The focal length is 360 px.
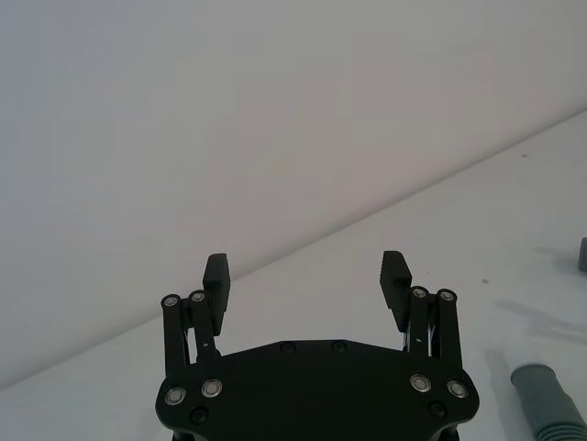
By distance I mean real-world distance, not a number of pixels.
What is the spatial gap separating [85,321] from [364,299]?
268 millimetres

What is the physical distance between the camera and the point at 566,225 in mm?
397

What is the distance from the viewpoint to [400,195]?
1.730ft

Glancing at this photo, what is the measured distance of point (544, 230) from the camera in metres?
0.40

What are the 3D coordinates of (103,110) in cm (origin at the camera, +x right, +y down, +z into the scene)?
(-15.1, -8.8, 28.5)

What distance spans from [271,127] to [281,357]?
1.001 feet

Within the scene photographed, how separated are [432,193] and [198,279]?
322 mm

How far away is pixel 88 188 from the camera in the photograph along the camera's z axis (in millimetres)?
301

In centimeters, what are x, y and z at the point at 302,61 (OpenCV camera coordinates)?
(1.0, -16.2, 36.4)

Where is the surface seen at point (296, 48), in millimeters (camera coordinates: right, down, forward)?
(4, -171, 354)

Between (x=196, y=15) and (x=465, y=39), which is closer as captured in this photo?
(x=196, y=15)

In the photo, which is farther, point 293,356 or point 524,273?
point 524,273

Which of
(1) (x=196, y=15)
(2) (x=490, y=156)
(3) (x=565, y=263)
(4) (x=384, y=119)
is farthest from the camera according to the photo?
(2) (x=490, y=156)

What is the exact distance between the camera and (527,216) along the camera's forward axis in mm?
421

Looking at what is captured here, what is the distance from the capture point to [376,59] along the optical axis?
1.349 feet

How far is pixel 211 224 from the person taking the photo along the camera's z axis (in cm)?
38.1

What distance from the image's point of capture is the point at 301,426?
85 mm

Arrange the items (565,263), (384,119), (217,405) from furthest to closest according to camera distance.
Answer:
(384,119) > (565,263) > (217,405)

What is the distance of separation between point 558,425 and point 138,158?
1.141 ft

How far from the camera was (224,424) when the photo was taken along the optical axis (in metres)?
0.09

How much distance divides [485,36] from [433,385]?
540 mm

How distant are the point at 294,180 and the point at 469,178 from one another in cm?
26.7

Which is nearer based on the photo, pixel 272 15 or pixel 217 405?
pixel 217 405
